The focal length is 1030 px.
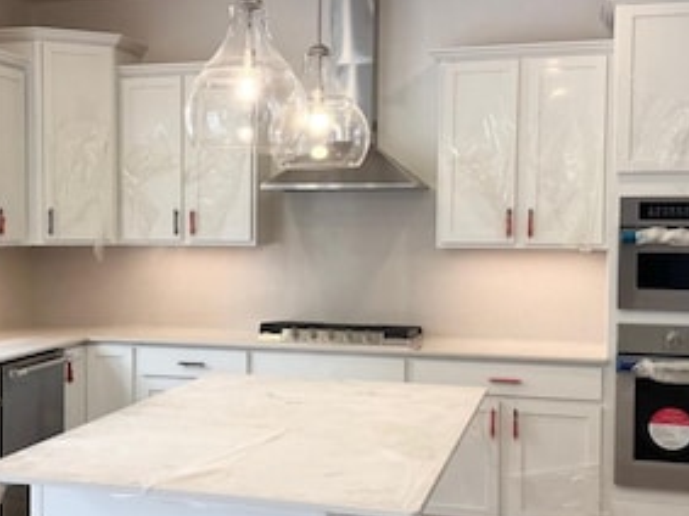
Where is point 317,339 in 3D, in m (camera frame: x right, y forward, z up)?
(-0.14, 5.07, -0.40)

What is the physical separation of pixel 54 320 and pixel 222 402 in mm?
2765

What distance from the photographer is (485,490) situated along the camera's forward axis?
481 cm

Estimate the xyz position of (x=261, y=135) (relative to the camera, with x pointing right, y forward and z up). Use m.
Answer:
(-0.23, 2.89, 0.35)

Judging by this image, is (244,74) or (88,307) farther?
(88,307)

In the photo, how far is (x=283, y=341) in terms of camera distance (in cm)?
501

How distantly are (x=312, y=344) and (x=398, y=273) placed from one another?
721 millimetres

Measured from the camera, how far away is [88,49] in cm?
521

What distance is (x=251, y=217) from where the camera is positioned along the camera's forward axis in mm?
5304

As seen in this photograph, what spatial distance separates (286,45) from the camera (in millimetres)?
5557

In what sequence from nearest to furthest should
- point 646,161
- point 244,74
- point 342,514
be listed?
point 342,514, point 244,74, point 646,161

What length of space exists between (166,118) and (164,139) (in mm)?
115

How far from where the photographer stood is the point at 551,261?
5288mm

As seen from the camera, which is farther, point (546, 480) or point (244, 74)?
point (546, 480)

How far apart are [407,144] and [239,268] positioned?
1.12 meters

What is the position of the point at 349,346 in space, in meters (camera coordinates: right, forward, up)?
(0.02, 4.87, -0.42)

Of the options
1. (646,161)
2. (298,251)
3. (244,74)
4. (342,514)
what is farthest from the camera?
(298,251)

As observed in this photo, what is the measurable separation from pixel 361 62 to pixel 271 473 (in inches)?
128

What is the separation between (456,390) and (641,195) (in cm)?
144

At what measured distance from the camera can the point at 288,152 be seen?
298 centimetres

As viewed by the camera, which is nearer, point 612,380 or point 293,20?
point 612,380

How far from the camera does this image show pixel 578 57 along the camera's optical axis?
16.0 feet

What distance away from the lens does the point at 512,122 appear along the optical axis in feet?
16.2
